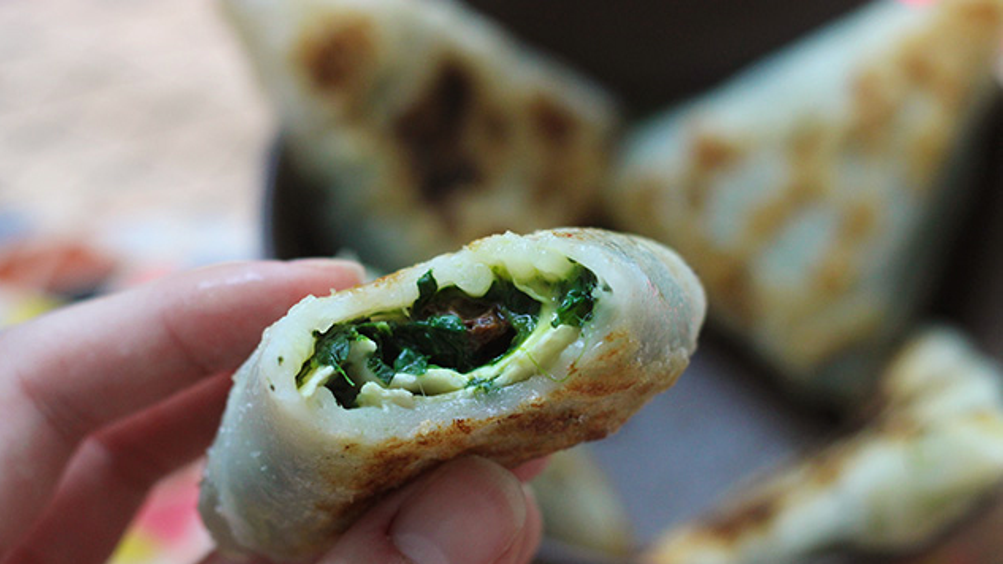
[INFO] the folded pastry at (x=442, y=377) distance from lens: 18.0 centimetres.
